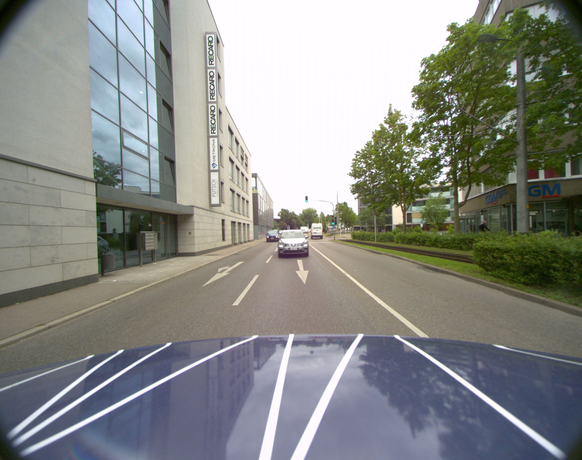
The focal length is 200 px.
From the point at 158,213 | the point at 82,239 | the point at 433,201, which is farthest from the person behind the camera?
the point at 433,201

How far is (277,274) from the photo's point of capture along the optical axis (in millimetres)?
7885

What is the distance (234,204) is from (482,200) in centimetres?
2460

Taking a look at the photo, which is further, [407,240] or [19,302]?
[407,240]

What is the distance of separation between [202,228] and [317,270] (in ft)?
31.8

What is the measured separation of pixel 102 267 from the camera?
23.7 ft

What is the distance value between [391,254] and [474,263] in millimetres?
6760

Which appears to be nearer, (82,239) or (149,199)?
(82,239)

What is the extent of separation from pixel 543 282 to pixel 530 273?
0.92 feet

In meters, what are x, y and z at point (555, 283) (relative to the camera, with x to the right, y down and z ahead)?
(5.49, 1.07, 4.27)

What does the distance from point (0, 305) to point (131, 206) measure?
4.55 meters

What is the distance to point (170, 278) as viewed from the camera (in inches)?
301

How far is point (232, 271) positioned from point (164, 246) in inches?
227

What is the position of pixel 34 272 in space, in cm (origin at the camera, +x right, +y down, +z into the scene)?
(-627, 98, 497)

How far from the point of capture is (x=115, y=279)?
745 centimetres

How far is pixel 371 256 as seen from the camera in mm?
13161

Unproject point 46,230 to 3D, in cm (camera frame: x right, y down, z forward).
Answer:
(-633, -5, 527)

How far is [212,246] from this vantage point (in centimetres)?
1638

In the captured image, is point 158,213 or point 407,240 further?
point 407,240

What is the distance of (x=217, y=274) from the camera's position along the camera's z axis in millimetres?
8361

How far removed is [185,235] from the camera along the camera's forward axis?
43.6ft

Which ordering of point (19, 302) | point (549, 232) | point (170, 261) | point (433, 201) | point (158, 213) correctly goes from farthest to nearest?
point (433, 201) > point (549, 232) > point (170, 261) > point (158, 213) > point (19, 302)

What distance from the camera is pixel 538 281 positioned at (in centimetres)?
494
